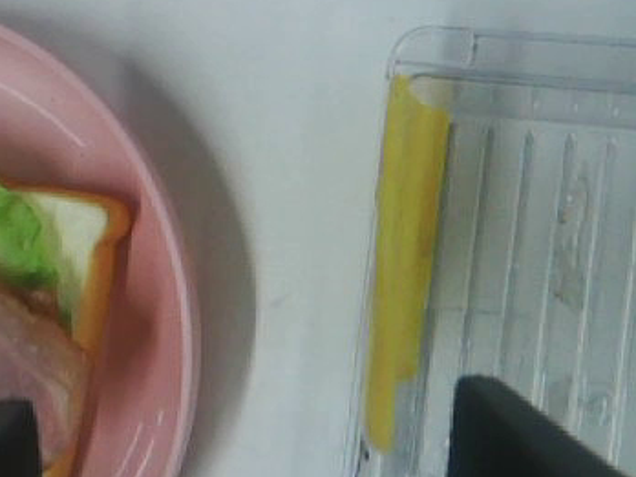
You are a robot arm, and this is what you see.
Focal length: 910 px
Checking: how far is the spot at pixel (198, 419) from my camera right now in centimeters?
around 29.5cm
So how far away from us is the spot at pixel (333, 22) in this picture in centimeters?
around 28.3cm
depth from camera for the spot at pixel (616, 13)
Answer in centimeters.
around 27.2cm
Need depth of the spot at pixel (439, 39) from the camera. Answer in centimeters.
around 27.8cm
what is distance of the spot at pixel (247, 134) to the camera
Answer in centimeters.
around 28.8cm
